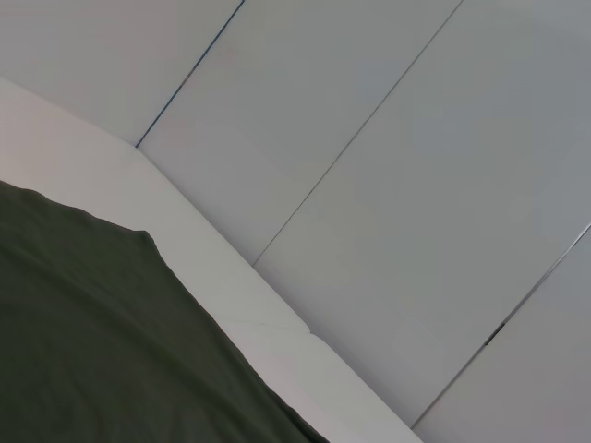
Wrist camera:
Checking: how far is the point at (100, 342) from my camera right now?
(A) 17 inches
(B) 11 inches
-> A
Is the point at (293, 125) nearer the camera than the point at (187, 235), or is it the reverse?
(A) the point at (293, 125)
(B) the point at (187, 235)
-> B
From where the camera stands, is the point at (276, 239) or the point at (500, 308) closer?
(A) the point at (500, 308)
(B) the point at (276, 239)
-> A
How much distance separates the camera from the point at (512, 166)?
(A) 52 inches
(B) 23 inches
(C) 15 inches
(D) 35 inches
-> D
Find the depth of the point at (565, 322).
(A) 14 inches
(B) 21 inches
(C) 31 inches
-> C
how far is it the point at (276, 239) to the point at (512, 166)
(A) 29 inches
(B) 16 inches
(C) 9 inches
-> B
